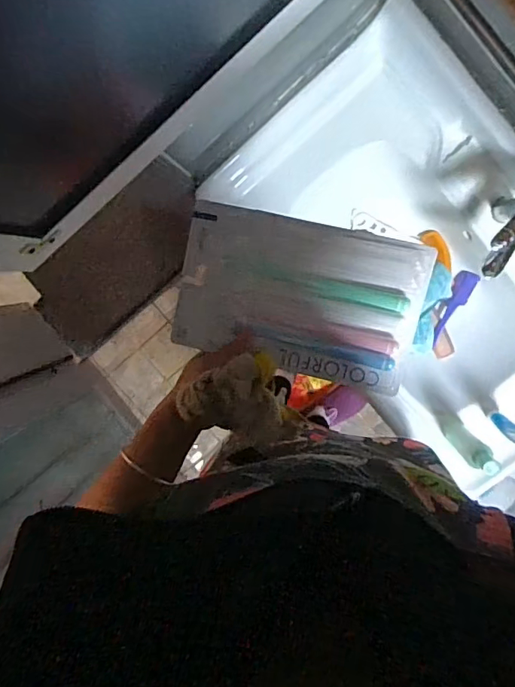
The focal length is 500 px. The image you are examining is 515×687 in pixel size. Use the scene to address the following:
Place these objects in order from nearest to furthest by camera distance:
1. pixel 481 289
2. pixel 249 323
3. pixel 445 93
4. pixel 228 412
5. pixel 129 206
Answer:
pixel 228 412 < pixel 249 323 < pixel 445 93 < pixel 481 289 < pixel 129 206

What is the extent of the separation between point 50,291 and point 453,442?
125.5 centimetres

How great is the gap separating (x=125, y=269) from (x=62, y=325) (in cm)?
27.3

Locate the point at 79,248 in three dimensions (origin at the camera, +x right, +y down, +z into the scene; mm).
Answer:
(-553, -293, 1546)

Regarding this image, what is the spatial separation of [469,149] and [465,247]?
20.9 centimetres

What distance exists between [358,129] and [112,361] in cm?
115.3

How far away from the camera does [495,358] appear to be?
972 mm

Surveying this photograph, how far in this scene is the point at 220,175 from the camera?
0.892m

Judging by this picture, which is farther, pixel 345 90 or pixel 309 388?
pixel 309 388

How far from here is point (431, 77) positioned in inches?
33.07

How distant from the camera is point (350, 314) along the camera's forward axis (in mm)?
491

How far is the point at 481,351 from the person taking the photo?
0.986 meters

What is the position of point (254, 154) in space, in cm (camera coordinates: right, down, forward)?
(-0.6, -34.1, 89.8)

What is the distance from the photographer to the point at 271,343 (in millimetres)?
503

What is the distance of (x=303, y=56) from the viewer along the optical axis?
0.828m

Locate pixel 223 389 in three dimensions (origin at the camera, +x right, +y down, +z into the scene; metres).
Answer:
(-0.031, 0.042, 0.452)

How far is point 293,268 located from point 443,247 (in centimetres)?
63.3

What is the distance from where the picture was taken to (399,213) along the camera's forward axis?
3.242ft

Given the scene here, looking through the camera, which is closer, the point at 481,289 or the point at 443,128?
the point at 443,128

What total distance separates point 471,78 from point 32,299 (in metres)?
1.409

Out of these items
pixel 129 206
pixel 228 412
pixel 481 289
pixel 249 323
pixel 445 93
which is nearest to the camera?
pixel 228 412

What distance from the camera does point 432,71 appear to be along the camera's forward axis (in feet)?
2.734

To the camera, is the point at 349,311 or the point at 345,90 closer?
the point at 349,311
